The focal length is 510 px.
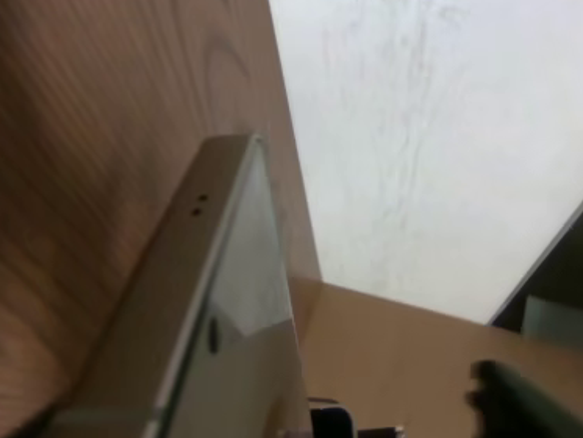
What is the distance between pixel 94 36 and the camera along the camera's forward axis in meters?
0.268

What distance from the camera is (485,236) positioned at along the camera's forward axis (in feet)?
2.322

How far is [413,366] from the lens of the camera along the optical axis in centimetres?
98.8

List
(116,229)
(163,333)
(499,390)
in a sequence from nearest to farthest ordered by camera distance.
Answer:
(499,390) < (163,333) < (116,229)

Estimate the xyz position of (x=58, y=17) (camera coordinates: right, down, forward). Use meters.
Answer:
(-0.109, -0.094, 0.243)

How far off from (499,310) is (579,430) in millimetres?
947

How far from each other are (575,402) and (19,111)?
3.348ft

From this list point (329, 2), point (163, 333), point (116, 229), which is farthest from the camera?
point (329, 2)

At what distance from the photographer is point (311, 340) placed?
3.429 feet

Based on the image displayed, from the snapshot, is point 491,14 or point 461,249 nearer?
point 491,14

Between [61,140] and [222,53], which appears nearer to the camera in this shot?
[61,140]

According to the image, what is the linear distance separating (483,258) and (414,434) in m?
0.379

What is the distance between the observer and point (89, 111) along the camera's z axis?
281mm

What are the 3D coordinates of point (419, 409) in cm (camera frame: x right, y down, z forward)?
(24.3, 35.9, 95.0)

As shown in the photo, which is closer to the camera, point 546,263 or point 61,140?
point 61,140

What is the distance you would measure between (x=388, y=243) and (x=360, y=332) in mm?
289

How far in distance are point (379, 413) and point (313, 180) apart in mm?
499

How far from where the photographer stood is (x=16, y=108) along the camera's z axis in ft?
0.769

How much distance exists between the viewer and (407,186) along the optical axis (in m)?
0.656

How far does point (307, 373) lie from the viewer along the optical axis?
1.015m

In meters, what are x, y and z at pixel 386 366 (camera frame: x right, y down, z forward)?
(0.189, 0.291, 0.995)

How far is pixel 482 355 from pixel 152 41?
893 mm

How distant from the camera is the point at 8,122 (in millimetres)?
233
